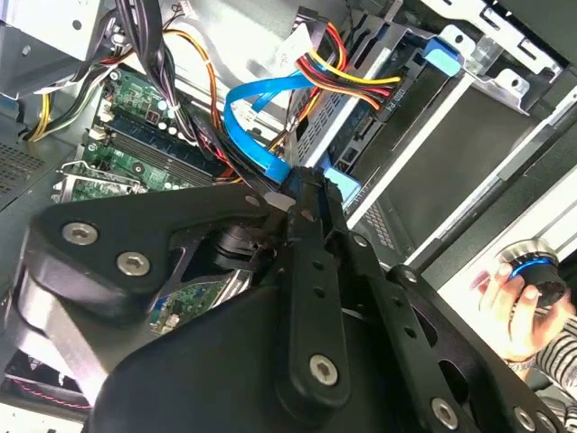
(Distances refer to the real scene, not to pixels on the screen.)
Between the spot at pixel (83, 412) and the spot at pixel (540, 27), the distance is 0.390 m.
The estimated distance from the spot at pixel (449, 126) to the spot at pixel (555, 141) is 0.103 m.
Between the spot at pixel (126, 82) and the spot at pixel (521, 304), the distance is 0.457 m.
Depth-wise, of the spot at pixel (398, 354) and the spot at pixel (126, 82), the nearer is the spot at pixel (398, 354).
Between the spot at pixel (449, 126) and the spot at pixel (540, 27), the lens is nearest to the spot at pixel (540, 27).
